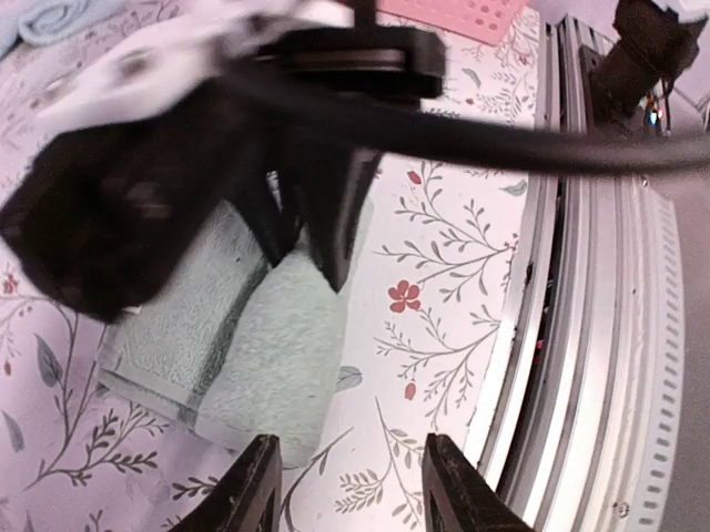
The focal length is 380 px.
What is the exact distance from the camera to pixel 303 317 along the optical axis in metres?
0.134

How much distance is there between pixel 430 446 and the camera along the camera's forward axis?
0.090 meters

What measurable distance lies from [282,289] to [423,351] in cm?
8.5

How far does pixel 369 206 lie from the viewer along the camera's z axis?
0.704 feet

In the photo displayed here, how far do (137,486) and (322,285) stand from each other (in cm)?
13.0

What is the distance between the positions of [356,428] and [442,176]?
0.160 m

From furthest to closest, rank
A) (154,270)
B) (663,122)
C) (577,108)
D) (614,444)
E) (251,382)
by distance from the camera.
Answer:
(663,122) > (577,108) > (614,444) > (251,382) > (154,270)

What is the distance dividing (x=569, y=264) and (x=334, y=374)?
0.184 metres

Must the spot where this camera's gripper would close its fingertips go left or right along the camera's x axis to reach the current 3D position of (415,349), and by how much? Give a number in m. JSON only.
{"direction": "right", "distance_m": 0.032}

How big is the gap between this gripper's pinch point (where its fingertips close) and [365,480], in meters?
0.079

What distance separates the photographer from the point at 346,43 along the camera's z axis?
0.291 ft

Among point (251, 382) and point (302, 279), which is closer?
point (251, 382)

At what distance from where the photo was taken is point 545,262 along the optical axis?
23.2 cm

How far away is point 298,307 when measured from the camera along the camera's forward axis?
5.34 inches

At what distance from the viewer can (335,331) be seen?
0.140 m

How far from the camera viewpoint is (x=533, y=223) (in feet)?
0.775

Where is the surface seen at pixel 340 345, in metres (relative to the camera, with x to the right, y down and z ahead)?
(-0.004, 0.032, 0.141)

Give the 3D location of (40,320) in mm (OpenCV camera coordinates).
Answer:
(-169, 32, 156)

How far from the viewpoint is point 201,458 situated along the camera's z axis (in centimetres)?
14.7

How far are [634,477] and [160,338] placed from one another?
11.38 inches

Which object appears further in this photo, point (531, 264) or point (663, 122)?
point (663, 122)

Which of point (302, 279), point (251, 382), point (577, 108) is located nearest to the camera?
point (251, 382)

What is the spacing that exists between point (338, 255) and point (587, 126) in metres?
0.297

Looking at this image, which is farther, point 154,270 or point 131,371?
point 131,371

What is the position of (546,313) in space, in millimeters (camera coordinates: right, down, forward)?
(124, 33, 217)

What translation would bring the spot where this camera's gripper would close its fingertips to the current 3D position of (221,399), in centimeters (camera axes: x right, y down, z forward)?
(-4.3, -0.6, 2.0)

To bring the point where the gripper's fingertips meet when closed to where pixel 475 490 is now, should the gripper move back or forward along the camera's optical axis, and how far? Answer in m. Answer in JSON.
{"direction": "back", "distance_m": 0.030}
